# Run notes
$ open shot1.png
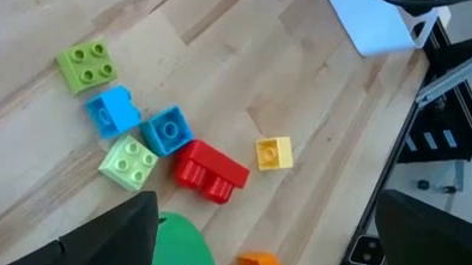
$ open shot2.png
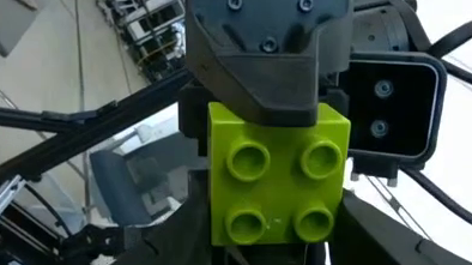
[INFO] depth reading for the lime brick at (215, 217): 9 cm
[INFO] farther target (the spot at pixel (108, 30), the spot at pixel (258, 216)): the spot at pixel (108, 30)
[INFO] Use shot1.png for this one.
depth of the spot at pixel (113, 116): 28 cm
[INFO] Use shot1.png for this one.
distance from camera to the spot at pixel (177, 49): 36 cm
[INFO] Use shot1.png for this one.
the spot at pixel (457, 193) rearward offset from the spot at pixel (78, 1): 234 cm
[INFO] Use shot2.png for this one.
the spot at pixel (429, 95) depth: 17 cm
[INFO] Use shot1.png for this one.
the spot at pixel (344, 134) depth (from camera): 52 cm
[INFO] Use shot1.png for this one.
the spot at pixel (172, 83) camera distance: 36 cm
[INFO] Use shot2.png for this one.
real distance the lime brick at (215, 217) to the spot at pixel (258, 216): 1 cm
